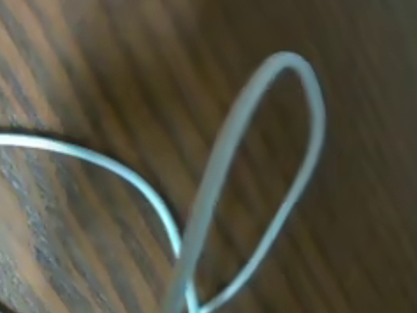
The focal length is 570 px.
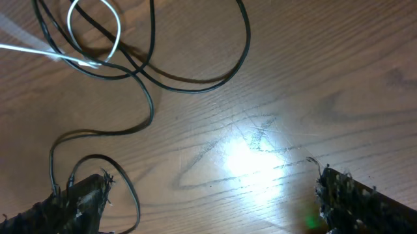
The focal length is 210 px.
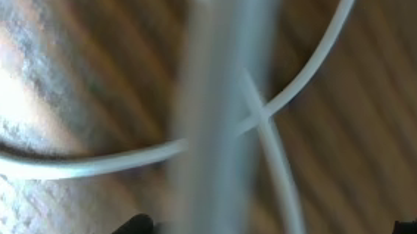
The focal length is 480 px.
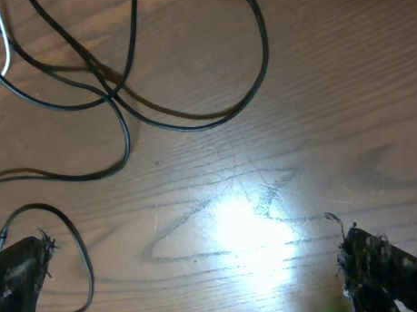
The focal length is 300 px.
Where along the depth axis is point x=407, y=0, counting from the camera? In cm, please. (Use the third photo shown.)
11.8 cm.

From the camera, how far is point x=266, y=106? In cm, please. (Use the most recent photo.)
25.9 cm.

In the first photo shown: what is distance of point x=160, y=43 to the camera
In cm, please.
16.7 cm.

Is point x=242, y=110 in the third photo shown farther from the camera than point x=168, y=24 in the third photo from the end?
No.

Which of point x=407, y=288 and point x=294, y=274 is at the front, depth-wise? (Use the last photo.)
Point x=407, y=288.

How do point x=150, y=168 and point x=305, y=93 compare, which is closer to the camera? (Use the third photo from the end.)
Point x=305, y=93.

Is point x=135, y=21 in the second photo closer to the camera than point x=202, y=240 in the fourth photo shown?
Yes.

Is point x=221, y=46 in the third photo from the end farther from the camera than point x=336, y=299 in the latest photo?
No.

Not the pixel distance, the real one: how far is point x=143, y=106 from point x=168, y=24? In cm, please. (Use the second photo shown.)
11.5 cm.

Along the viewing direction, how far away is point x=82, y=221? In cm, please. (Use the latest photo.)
32.9 cm.

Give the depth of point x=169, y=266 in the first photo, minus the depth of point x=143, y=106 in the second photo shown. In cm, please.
-12.5 cm.

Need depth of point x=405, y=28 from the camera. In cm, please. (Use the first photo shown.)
19.4 cm.

